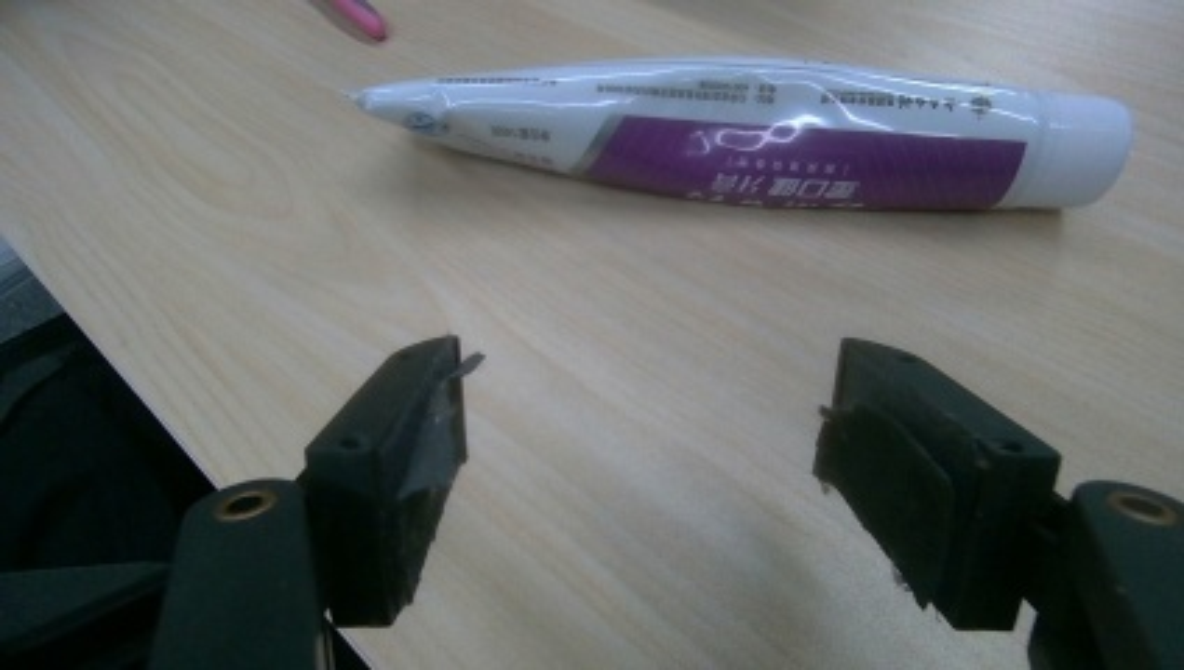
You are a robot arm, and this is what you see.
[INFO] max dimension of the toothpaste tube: 18.2cm
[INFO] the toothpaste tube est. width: 3.6cm
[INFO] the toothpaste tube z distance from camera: 15.6cm
